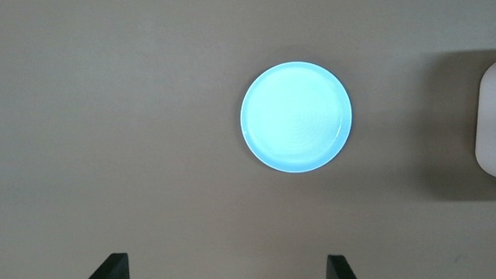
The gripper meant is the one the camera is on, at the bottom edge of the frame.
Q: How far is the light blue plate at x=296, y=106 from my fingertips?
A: 17.2 inches
